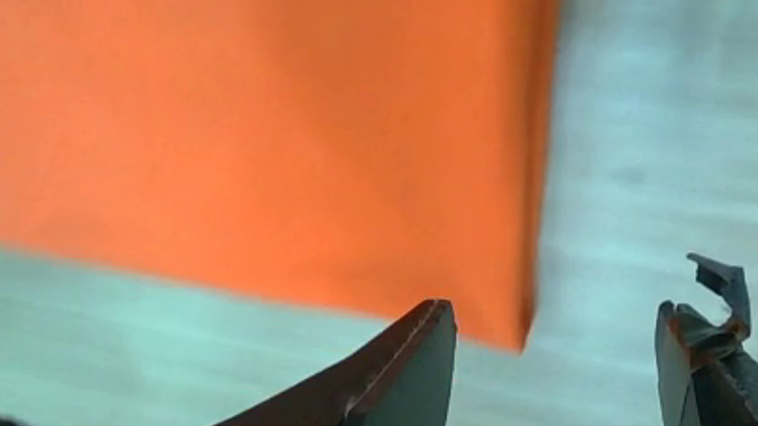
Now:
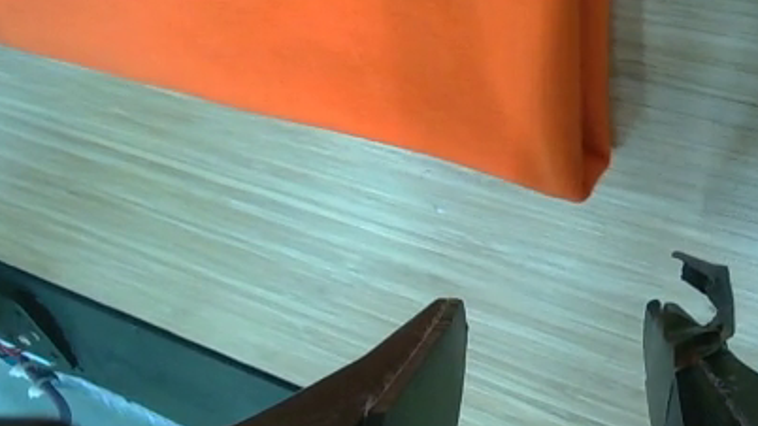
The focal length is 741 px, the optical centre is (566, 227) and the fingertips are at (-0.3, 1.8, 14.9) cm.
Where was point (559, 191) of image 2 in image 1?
[500, 340]
